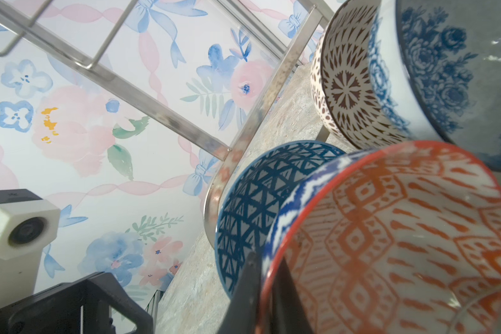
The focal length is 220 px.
[request] To put the blue floral bowl located at 440,59 at the image centre by sliding the object itself, should it move right or left?
[reply] Left.
[request] Of the right or left border of the picture, which does the blue floral bowl located at 440,59 sit nearer to?
[reply] Right.
